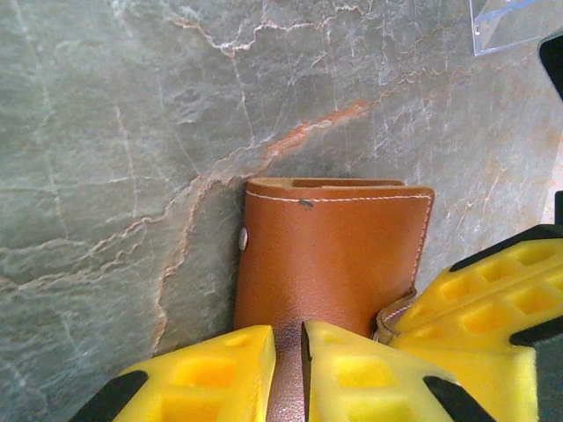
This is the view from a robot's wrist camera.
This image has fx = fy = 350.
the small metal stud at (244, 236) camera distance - 0.092 meters.
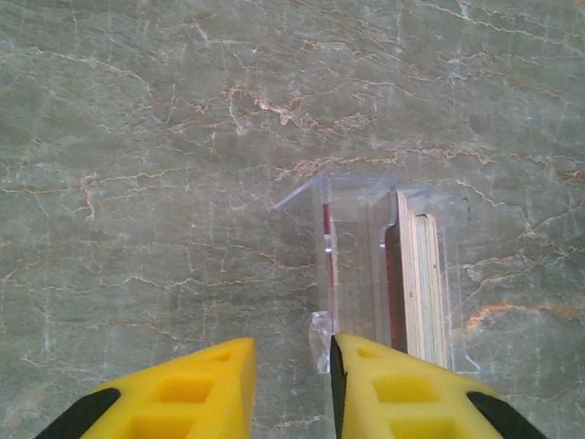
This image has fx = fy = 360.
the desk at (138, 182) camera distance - 0.184 meters.
